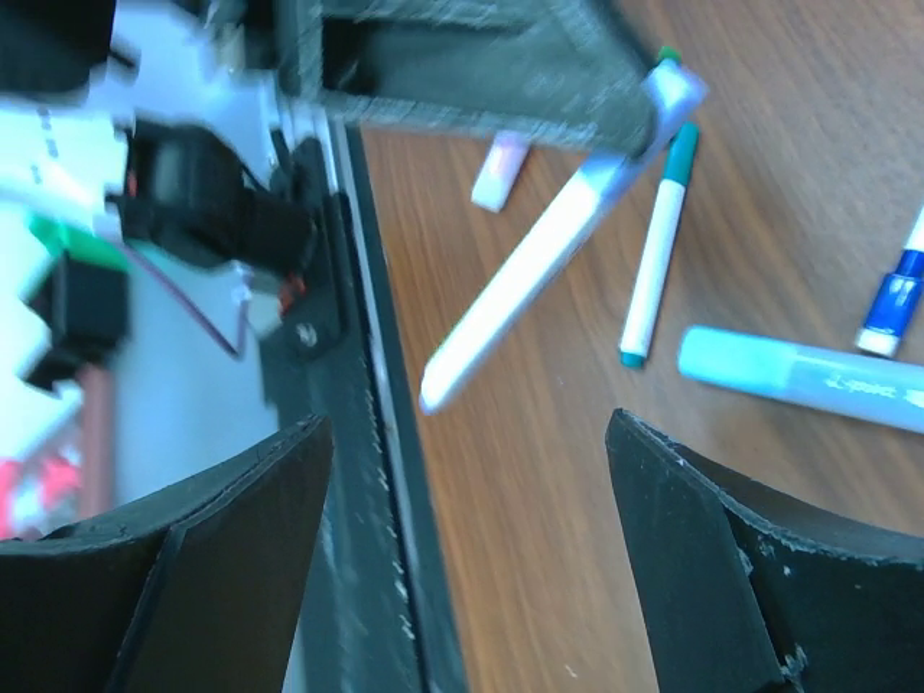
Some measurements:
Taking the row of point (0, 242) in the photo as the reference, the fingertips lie below it.
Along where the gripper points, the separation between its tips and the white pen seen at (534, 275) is 1.2 in.
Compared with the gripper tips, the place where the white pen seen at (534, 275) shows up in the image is higher.
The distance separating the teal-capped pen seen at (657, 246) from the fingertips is 6.8 in.
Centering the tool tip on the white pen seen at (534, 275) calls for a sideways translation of 0.7 in right.
